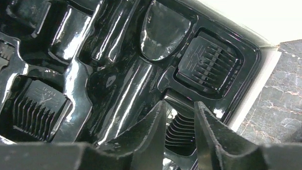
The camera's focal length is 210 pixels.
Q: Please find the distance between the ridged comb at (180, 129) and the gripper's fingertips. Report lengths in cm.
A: 5.8 cm
